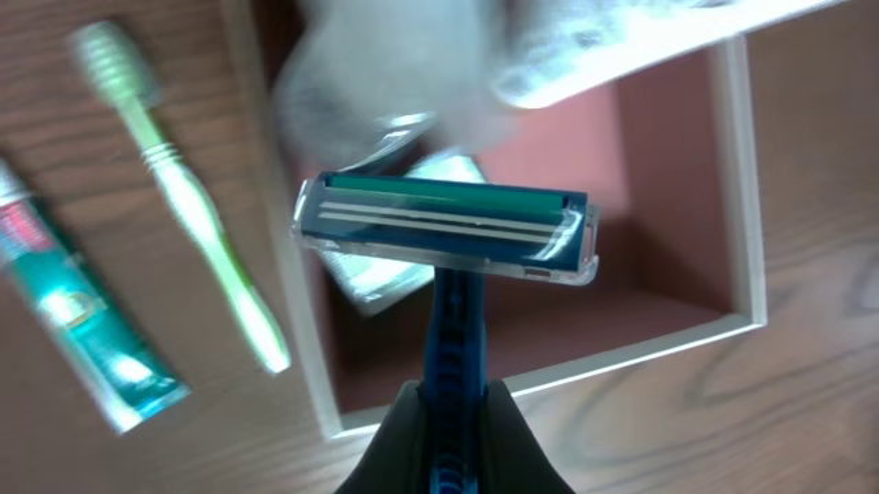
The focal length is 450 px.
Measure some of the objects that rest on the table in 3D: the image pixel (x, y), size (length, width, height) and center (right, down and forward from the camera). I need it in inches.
- green toothbrush: [116, 69]; [7.7, 1.0, 0.7]; [-5.0, -0.8, 8.9] in

